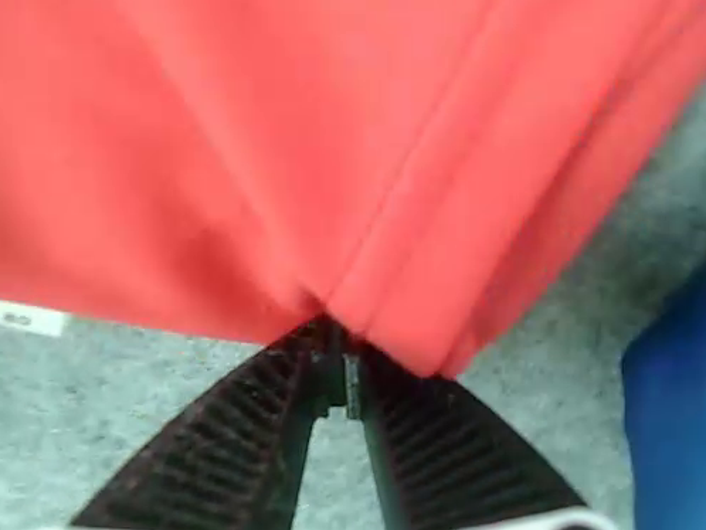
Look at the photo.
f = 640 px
### Give me the depth of pixel (447, 499). (in centimeters) Roughly is fine.
9

### Tell me the distance from the viewpoint to pixel (61, 81). (in centimeters) Roughly is fine.
11

### Between pixel (658, 77) and pixel (9, 387), which is nearer the lens?
pixel (658, 77)

### in the picture how much farther away pixel (180, 153) is than pixel (528, 9)
(in centimeters) Roughly is fine.
2

### Pixel (492, 277) is how far from the camera? (in centimeters) Roughly is fine.
11

